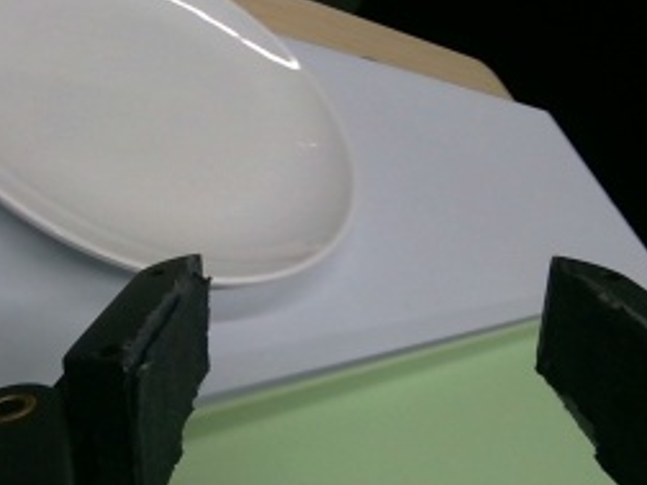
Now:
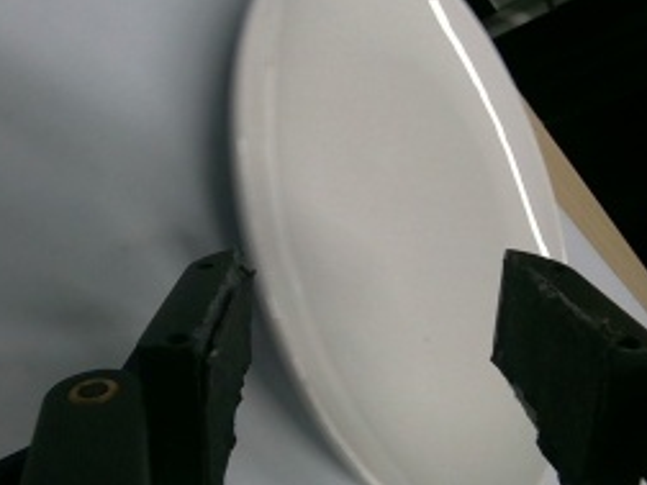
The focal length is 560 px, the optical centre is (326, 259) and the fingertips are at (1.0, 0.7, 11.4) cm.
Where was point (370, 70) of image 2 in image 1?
[50, 24]
